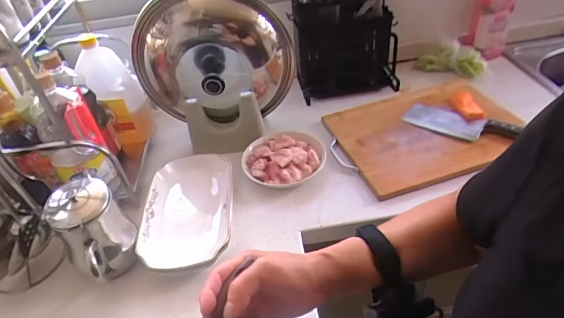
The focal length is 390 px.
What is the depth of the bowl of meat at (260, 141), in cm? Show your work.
Edge pixels: (241, 157), (327, 157)
Physical size ≈ 18.2 cm
Apparent size = 327 - 241 = 86 px
Depth = focal length × physical size / apparent size = 390 × 18.2 / 86 = 82.5 cm
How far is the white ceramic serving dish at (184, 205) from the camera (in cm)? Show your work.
Edge pixels: (185, 156), (185, 269)
Physical size ≈ 21.4 cm
Apparent size = 269 - 156 = 113 px
Depth = focal length × physical size / apparent size = 390 × 21.4 / 113 = 73.9 cm
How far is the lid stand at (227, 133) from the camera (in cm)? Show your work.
Edge pixels: (188, 129), (263, 120)
Physical size ≈ 17.4 cm
Apparent size = √((263 - 188)² + (129 - 120)²) = 76 px
Depth = focal length × physical size / apparent size = 390 × 17.4 / 76 = 89.3 cm
